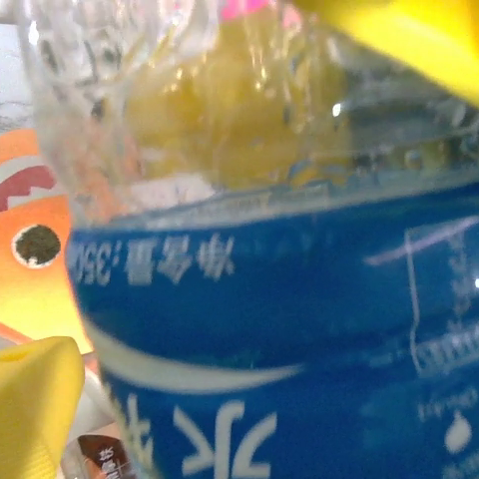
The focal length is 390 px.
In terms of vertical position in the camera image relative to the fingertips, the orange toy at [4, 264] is further up.
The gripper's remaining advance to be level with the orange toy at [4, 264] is 90 mm.
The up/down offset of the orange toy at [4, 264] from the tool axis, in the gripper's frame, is 33 mm down.
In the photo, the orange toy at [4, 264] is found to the left of the gripper.
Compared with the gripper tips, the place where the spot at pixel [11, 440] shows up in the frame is lower.
